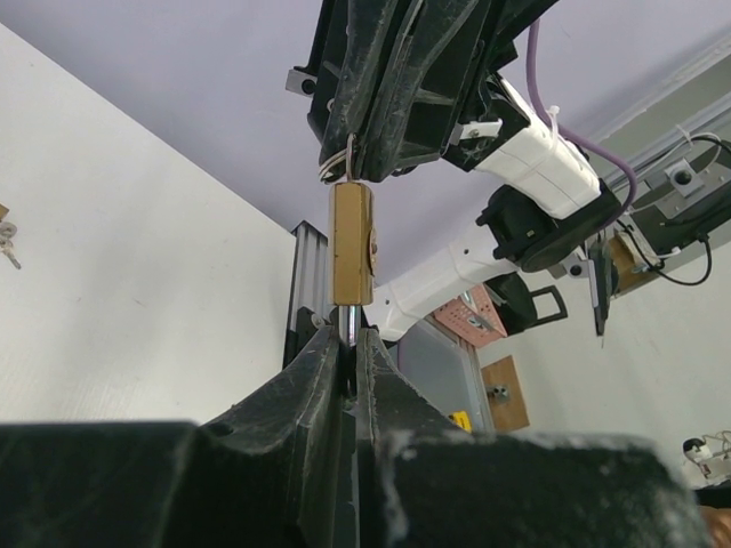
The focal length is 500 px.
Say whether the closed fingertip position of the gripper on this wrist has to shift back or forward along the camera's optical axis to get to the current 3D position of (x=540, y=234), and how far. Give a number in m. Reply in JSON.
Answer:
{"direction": "forward", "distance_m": 0.367}

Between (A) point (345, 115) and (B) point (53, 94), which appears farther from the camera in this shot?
(B) point (53, 94)

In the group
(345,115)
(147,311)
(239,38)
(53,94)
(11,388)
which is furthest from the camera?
(239,38)

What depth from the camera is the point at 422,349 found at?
1.05 m

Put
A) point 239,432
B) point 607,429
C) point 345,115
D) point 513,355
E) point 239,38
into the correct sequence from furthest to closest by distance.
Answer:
1. point 513,355
2. point 607,429
3. point 239,38
4. point 345,115
5. point 239,432

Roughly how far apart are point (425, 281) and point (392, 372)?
50.1 cm

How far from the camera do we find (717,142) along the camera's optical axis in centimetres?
77.0

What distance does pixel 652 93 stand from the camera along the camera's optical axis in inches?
34.13

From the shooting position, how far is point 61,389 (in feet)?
1.49

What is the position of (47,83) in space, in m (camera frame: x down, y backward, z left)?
(-0.247, -0.642, 0.413)

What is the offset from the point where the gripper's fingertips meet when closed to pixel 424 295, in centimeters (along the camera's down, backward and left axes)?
(0.8, -45.6, -7.5)

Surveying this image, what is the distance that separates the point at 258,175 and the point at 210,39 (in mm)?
227

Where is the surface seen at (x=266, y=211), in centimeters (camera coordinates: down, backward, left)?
(-11.4, -90.9, 18.1)

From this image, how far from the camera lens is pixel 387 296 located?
63.3 cm

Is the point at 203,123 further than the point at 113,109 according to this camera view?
Yes

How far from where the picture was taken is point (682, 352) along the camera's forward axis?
2.27 m

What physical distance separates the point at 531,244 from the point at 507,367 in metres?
2.52

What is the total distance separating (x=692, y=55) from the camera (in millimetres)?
825

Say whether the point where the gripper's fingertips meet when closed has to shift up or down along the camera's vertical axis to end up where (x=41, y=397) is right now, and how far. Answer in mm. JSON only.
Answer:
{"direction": "down", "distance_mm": 92}

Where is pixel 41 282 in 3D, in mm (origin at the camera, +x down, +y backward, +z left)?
(9, -495, 325)

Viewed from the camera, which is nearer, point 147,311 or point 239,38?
point 147,311

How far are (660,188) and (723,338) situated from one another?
5.851ft

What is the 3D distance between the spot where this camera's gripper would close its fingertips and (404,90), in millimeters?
78

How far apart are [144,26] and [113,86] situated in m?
0.10

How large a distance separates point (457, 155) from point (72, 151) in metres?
0.51

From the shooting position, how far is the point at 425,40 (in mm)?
161

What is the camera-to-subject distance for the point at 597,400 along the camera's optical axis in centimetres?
243.5
